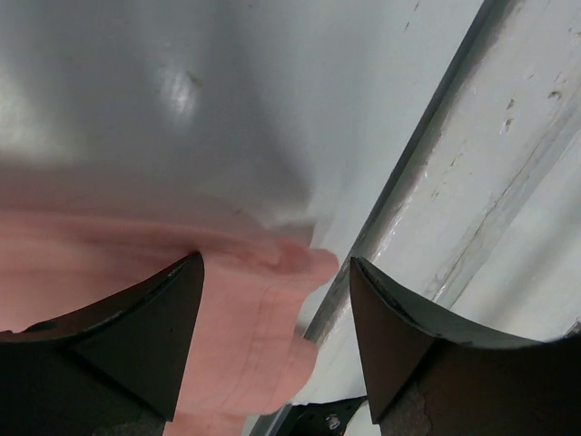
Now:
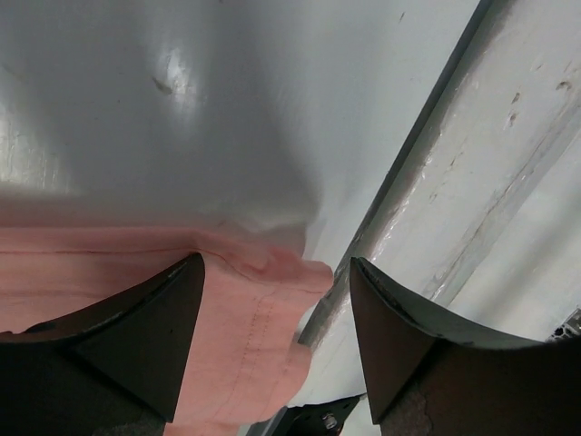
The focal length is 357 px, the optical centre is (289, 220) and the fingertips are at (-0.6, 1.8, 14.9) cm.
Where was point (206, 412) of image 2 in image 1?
[214, 401]
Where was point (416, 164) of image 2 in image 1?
[418, 164]
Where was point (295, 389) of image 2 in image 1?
[300, 384]
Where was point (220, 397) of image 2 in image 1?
[227, 386]
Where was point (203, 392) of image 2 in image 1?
[211, 381]
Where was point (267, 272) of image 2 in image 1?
[267, 264]
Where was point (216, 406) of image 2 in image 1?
[224, 395]
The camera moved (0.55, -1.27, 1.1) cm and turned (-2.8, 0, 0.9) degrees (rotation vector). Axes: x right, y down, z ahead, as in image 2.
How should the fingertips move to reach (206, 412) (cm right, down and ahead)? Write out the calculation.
Match in image 1: (214, 401)
Lens distortion: small
Corrected for the turn = (214, 401) rotated by (2.8, 0, -0.9) degrees = (218, 381)
Parallax in y = 381 - 412 = -31 px
Pixels from centre = 381 - 220 = 161 px
Depth = (focal length · move down - pixels from centre · move ahead) / parallax = (357 · (-1.27) - 161 · 1.1) / (-31) = (-453.39 - 177.1) / (-31) = -630.49 / (-31) = 20.3 cm
Right of the camera ≈ -4.8 cm
Down from the camera ≈ 11.1 cm
From the fingertips = (right, down, depth) - fingertips = (-4.8, 11.1, 20.3) - (-0.6, 1.8, 14.9) = (-4.2, 9.3, 5.4) cm
Between the fingers? no
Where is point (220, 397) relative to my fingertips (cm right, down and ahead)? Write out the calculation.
Match in image 1: (227, 386)
Lens distortion: small
Corrected for the turn = (227, 386) rotated by (2.8, 0, -0.9) degrees = (231, 366)
Parallax in y = 366 - 397 = -31 px
Pixels from centre = 366 - 220 = 146 px
Depth = (focal length · move down - pixels from centre · move ahead) / parallax = (357 · (-1.27) - 146 · 1.1) / (-31) = (-453.39 - 160.6) / (-31) = -613.99 / (-31) = 19.8 cm
Right of the camera = (x - centre x) · depth / focal length = (220 - 289) · 19.8 / 357 = -3.8 cm
Down from the camera = (y - centre y) · depth / focal length = (397 - 220) · 19.8 / 357 = 9.8 cm
From the fingertips = (right, down, depth) - fingertips = (-3.8, 9.8, 19.8) - (-0.6, 1.8, 14.9) = (-3.2, 8.0, 4.9) cm
Between the fingers? no
